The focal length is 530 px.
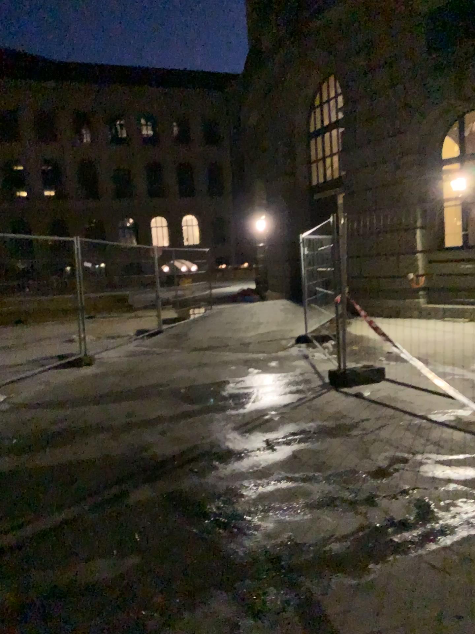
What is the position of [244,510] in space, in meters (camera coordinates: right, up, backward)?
(0.05, -1.16, -3.05)

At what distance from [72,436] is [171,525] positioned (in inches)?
73.9

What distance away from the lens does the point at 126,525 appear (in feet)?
9.60

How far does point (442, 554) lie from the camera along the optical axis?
8.23 feet

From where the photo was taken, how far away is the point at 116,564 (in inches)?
99.7

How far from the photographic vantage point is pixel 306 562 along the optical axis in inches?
98.3

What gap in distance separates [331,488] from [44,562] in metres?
1.69

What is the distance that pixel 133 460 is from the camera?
3891mm

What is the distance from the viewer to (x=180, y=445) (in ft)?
13.7

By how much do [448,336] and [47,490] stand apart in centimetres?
356

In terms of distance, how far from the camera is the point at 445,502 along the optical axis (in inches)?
119

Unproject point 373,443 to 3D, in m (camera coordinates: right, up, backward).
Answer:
(1.04, -1.01, -4.00)

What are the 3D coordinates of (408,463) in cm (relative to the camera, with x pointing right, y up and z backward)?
(117, -105, -361)

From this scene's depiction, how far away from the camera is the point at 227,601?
224 centimetres

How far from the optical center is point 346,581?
2.33m
